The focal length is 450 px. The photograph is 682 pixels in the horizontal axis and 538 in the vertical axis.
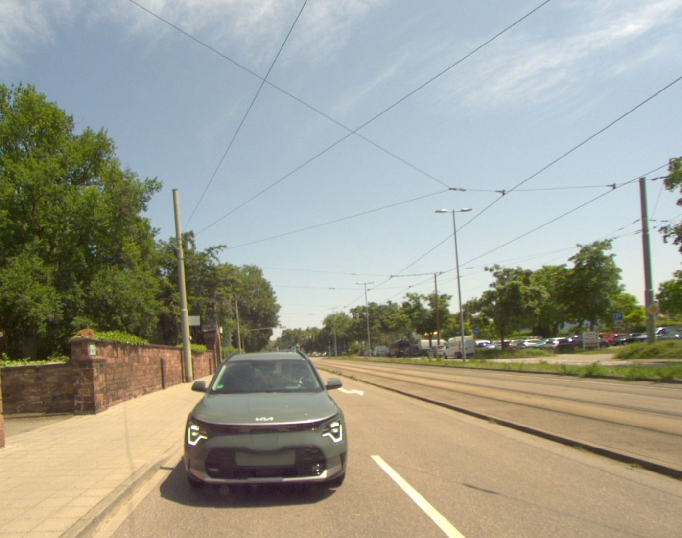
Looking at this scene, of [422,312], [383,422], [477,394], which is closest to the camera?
[383,422]

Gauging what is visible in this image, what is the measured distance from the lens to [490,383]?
17.9 meters

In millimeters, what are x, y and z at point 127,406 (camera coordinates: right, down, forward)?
(-6902, 4308, 12922)

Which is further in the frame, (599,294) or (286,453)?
(599,294)

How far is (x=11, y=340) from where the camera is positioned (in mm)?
38064

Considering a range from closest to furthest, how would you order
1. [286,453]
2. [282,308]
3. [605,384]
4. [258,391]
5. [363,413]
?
[286,453]
[258,391]
[363,413]
[605,384]
[282,308]

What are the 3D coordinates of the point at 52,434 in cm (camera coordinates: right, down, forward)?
(-633, 352, 843)

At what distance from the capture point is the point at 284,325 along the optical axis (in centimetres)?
7041

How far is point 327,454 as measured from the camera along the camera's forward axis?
433 cm

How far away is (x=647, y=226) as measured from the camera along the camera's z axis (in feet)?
97.7

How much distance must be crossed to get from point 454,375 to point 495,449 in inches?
636

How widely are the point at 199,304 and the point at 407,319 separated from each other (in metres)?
37.2

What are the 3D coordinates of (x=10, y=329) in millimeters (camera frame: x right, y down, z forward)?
(-30674, 5238, 36876)

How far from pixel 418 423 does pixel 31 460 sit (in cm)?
768

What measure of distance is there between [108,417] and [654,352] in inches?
1128

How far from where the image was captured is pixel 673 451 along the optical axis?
21.7 feet

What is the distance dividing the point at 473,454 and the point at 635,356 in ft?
85.2

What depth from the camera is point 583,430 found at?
835 cm

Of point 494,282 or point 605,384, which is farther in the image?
point 494,282

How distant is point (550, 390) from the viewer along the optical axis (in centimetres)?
1460

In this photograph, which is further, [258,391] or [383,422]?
[383,422]

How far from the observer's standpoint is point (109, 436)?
8.21 m

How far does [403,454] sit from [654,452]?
11.2 ft
